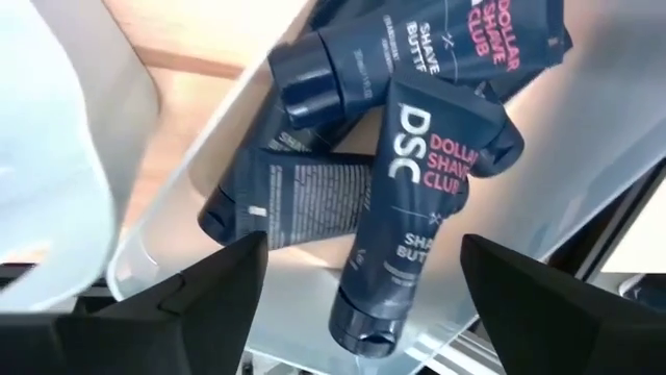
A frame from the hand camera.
<question>Suppose someone pokes the navy tube at pixel [442, 123] so it slides left in the picture; does it go away from the centre or toward the centre of the frame?</question>
<answer>Toward the centre.</answer>
<question>For a person standing where the camera is and facing the same way, which hand, right or left, is nearer to the translucent white plastic bin at pixel [588, 114]?</question>
<answer>Right.</answer>
